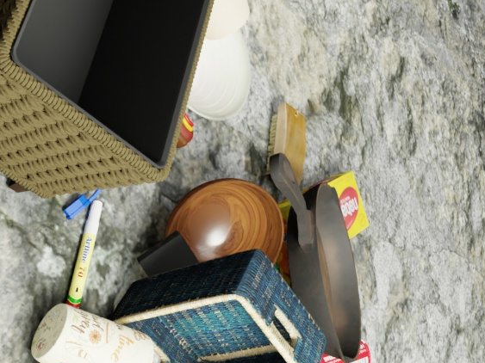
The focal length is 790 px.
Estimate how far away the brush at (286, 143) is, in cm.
112.2
